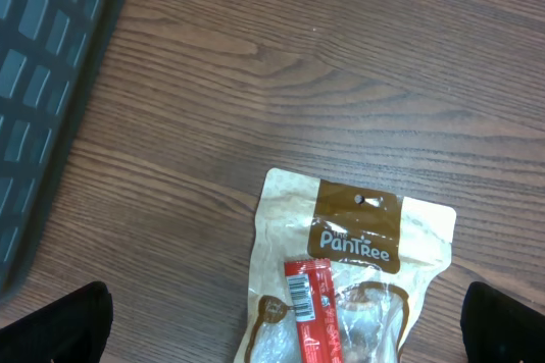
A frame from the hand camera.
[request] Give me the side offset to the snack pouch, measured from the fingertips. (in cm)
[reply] right: 7.7 cm
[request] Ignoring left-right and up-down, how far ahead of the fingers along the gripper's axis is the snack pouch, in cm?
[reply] ~14.4 cm
